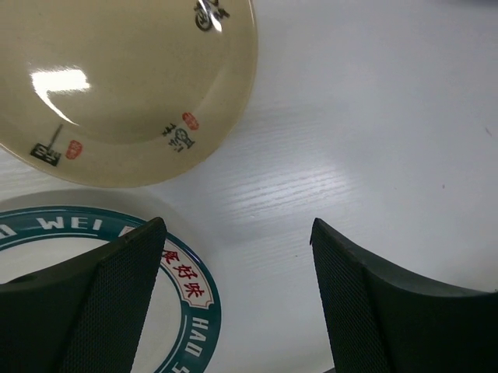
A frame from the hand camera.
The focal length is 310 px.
For the next grasp on the beige plate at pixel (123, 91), shift left or shift right?
Answer: Left.
I want to know how far the beige plate is from the camera.
Answer: 17.0 centimetres.
